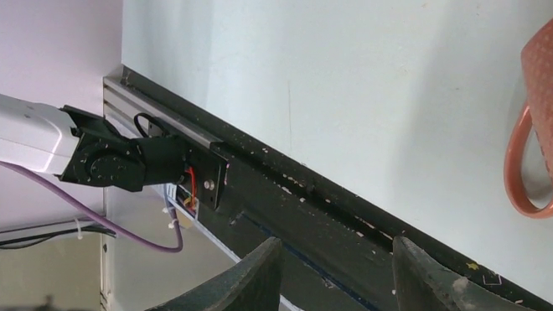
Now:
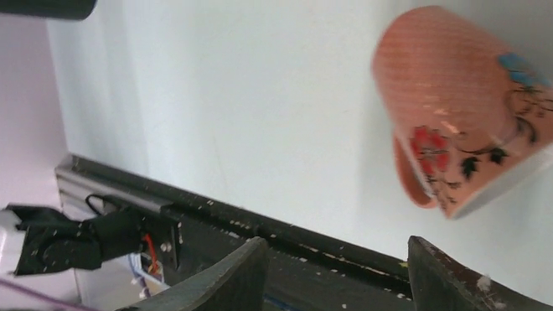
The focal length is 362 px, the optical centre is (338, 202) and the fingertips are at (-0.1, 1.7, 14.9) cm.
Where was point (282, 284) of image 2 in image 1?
[329, 253]
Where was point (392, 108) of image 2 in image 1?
[547, 100]
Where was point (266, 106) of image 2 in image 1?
[359, 62]
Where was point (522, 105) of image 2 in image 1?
out of view
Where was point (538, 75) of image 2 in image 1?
out of view
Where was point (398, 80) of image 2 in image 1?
out of view
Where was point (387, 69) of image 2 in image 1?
[550, 53]
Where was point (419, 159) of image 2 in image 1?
out of view
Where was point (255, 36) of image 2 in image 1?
out of view
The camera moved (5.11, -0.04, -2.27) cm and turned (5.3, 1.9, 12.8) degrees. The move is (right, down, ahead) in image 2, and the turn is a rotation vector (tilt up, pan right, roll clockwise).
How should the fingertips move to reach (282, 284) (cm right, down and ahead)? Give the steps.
In image 1: (329, 253)
Lens distortion: small
Without the rotation = (329, 253) rotated by (-5.3, -1.9, -12.8) degrees = (332, 290)
Disparity in x = 332 - 282 = 50 px
Pixels from centre = 332 - 338 = -6 px
Depth = (focal length × move right - pixels from centre × move ahead) / disparity = (362 × 5.11 - (-6) × (-2.27)) / 50 = (1849.82 - 13.62) / 50 = 1836.2 / 50 = 36.7 cm
Right of the camera = (x - centre x) × depth / focal length = (282 - 338) × 36.7 / 362 = -5.7 cm
Down from the camera = (y - centre y) × depth / focal length = (284 - 202) × 36.7 / 362 = 8.3 cm
From the fingertips = (right, down, depth) - fingertips = (-5.7, 8.3, 36.7) - (-0.1, 1.7, 14.9) = (-5.6, 6.6, 21.8) cm
Would the fingertips close on that exact spot? no
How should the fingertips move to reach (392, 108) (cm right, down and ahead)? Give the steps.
In image 1: (547, 100)
Lens distortion: small
Without the rotation = (547, 100) rotated by (-5.3, -1.9, -12.8) degrees = (503, 96)
Disparity in x = 503 - 392 = 111 px
Pixels from centre = 503 - 338 = 165 px
Depth = (focal length × move right - pixels from centre × move ahead) / disparity = (362 × 5.11 - 165 × (-2.27)) / 111 = (1849.82 - (-374.55)) / 111 = 2224.37 / 111 = 20.0 cm
Right of the camera = (x - centre x) × depth / focal length = (392 - 338) × 20.0 / 362 = 3.0 cm
Down from the camera = (y - centre y) × depth / focal length = (108 - 202) × 20.0 / 362 = -5.2 cm
From the fingertips = (right, down, depth) - fingertips = (3.0, -5.2, 20.0) - (-0.1, 1.7, 14.9) = (3.1, -6.9, 5.1) cm
Would the fingertips close on that exact spot? no
